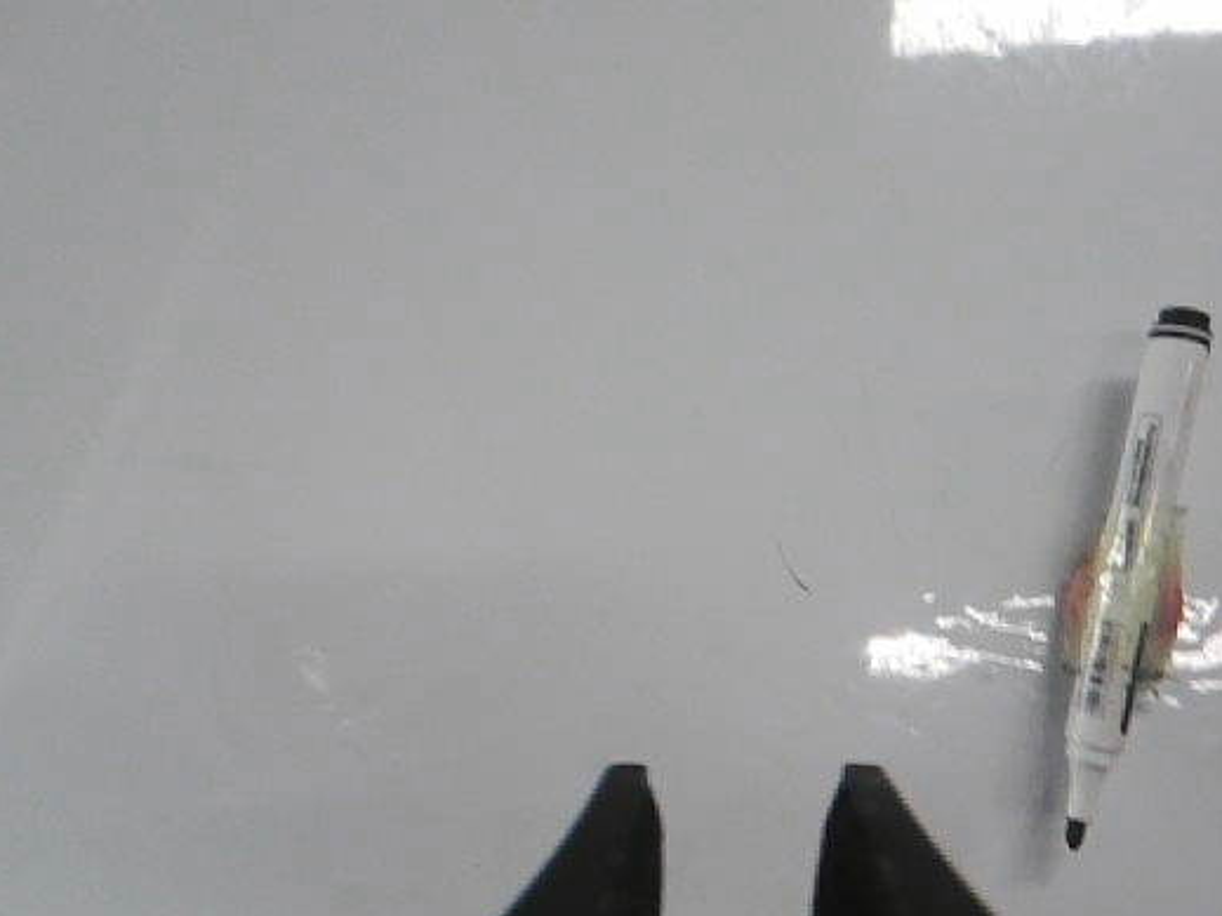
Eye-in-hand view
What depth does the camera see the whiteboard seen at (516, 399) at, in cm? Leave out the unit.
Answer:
32.4
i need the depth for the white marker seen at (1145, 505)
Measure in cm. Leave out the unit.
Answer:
30.0
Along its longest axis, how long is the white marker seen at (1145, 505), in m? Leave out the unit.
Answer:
0.141
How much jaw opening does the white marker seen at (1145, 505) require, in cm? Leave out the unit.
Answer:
1.7
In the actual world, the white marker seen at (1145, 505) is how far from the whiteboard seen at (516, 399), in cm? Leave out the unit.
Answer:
17.1
